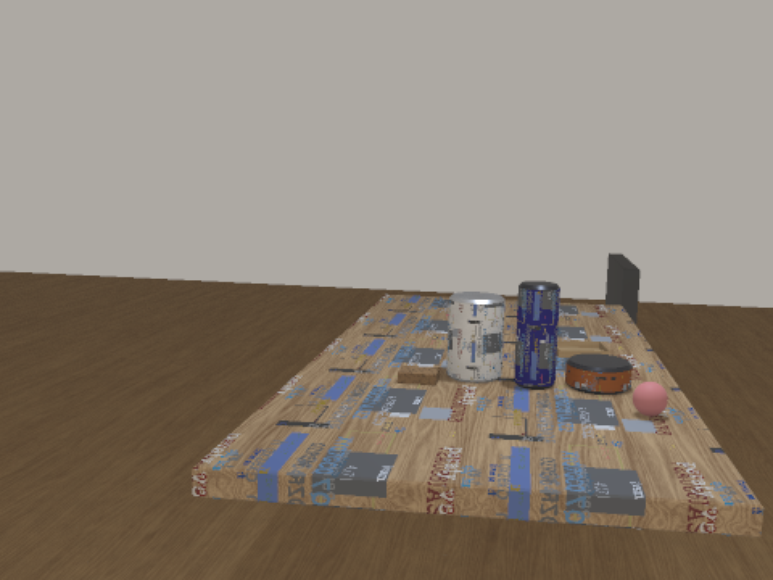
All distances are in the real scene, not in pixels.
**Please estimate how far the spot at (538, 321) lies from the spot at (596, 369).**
roughly 9.4 cm

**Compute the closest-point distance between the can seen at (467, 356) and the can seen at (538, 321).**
roughly 2.1 cm

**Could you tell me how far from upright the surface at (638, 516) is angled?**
roughly 0°

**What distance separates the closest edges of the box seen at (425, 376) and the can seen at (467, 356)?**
roughly 1.2 cm

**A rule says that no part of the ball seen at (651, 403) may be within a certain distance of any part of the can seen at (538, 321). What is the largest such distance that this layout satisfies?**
roughly 12.1 cm

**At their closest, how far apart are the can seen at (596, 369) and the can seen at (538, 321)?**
roughly 1.4 cm

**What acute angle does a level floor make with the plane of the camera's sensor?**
roughly 81°

